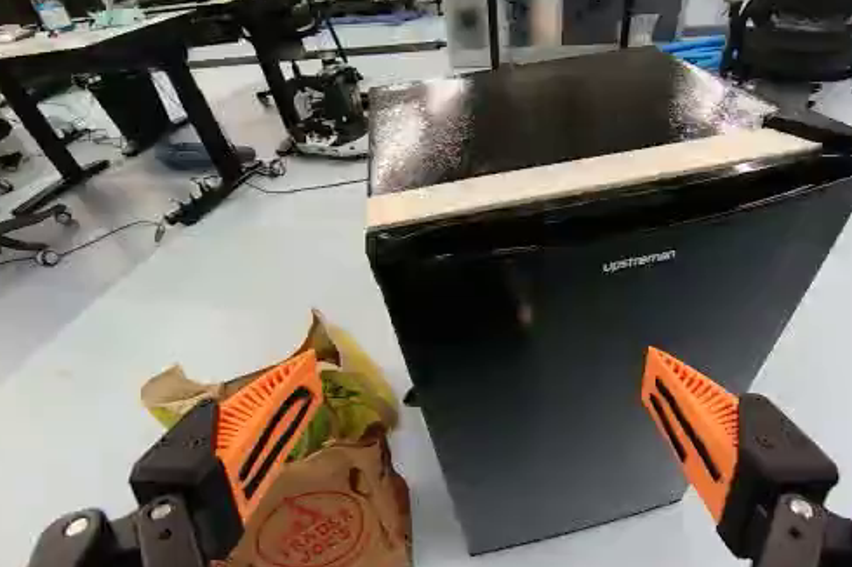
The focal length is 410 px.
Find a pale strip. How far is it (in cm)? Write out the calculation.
Pixel: (597, 174)
Opposite edges: (367, 214), (798, 137)
Size in the image = sqrt((798 - 367)^2 + (214 - 137)^2) = 438 px
Physical size ≈ 40.9 cm
Depth = focal length * physical size / size in the image = 410 * 40.9 / 438 = 38.3 cm
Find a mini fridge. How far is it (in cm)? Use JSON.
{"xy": [578, 211], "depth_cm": 33.8}
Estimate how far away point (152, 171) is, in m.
2.349
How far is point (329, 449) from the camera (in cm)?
68.5
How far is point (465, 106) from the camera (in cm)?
51.2
